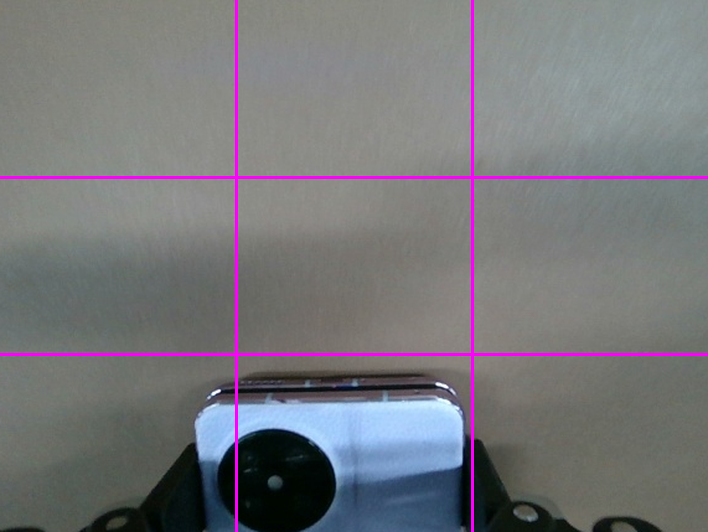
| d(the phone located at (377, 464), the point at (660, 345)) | 0.087 meters |
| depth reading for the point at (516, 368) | 0.137 meters |
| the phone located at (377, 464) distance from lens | 0.128 meters |
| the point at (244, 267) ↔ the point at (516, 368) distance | 0.084 meters |
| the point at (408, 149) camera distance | 0.130 meters |
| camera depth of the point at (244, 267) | 0.138 meters |
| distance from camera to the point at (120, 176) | 0.137 meters |
